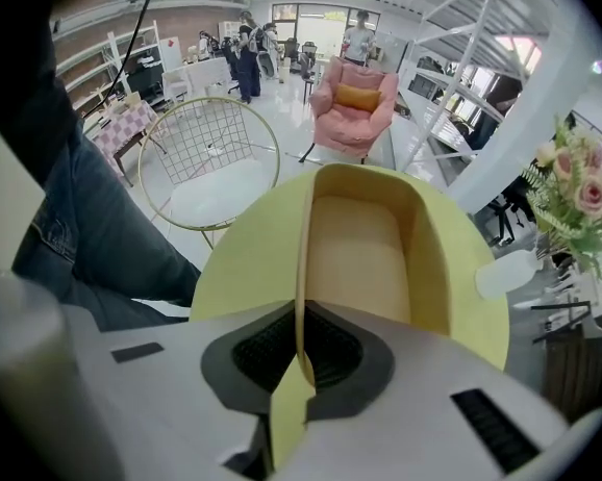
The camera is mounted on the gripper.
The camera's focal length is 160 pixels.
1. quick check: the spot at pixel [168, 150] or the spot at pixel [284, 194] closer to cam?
Looks like the spot at pixel [284, 194].
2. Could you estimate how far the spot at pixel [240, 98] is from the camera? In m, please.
Looks like 2.08m.
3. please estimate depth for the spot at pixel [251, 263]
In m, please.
The spot at pixel [251, 263] sits about 0.20m away.
